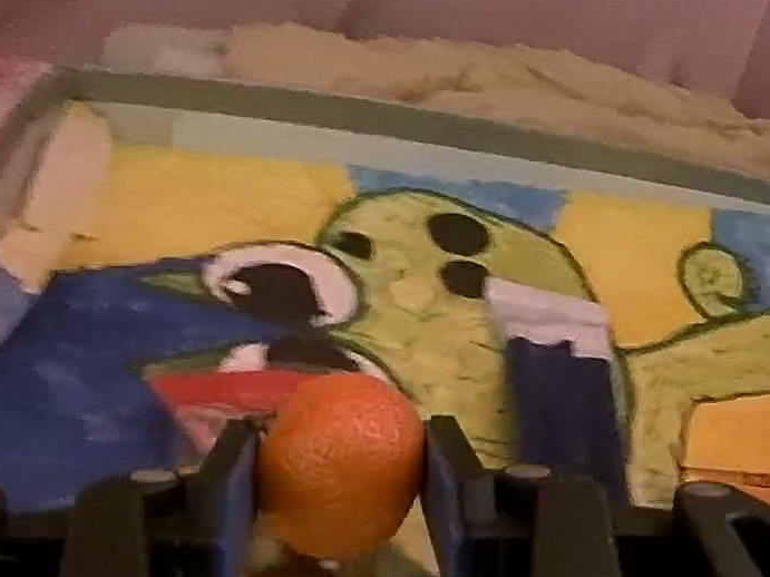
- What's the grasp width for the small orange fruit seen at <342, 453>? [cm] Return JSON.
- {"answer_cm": 2.8}
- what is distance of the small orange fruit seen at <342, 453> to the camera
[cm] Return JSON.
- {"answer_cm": 13.6}
